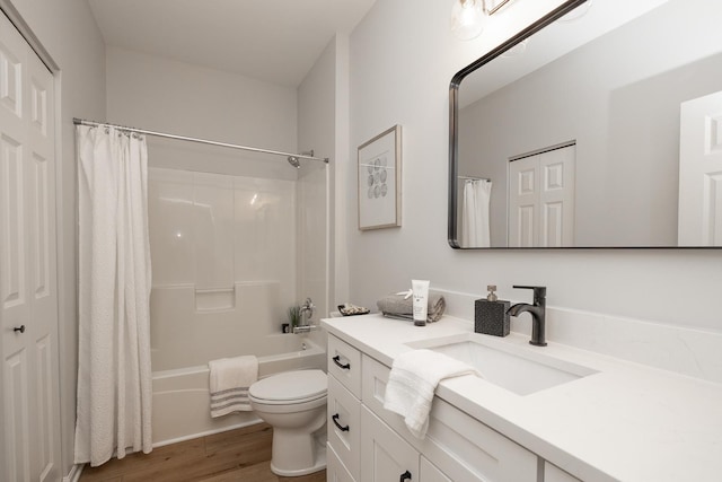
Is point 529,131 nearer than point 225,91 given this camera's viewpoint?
Yes

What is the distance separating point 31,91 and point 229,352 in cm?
203

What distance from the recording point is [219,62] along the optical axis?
268 centimetres

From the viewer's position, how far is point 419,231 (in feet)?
5.24

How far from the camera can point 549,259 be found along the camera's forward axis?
1.05 meters

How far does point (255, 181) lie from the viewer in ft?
9.55

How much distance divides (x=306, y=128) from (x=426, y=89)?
5.23 feet

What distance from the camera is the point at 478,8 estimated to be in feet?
4.03

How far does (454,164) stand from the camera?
138 centimetres

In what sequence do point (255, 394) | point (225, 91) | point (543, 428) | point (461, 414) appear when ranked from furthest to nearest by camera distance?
point (225, 91)
point (255, 394)
point (461, 414)
point (543, 428)

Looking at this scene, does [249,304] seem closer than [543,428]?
No

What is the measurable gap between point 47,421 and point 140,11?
2.29 metres

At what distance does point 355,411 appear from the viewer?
3.66ft

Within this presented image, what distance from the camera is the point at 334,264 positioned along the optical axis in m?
2.32

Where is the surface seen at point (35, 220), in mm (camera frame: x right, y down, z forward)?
(-1323, -83, 1364)

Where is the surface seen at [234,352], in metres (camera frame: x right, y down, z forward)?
(-1.02, 0.90, 2.71)

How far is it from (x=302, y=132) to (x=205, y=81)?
0.87m

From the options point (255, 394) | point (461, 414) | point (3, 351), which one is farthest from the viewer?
point (255, 394)

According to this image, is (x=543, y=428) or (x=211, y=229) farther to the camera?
(x=211, y=229)

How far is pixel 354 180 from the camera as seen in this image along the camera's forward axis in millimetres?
2201

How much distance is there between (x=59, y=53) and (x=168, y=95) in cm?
119

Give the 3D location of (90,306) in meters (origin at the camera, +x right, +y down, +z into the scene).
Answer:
(-1.43, 0.35, 1.77)

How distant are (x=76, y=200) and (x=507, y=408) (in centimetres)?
221
